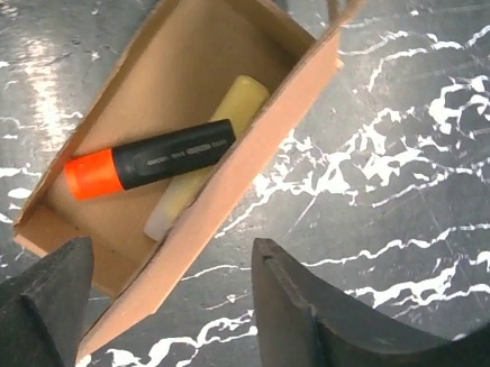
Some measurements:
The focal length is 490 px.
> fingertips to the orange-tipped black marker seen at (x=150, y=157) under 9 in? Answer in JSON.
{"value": true}
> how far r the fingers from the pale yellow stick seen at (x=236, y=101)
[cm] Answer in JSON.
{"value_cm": 16.7}
